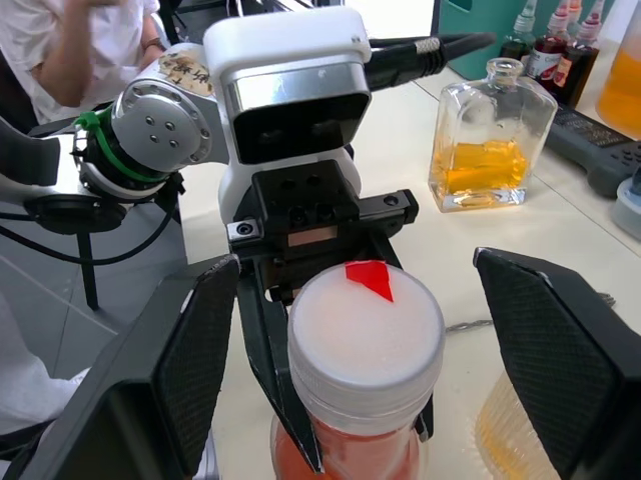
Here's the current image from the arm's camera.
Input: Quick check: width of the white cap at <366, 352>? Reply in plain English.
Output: Roughly 0.035 meters.
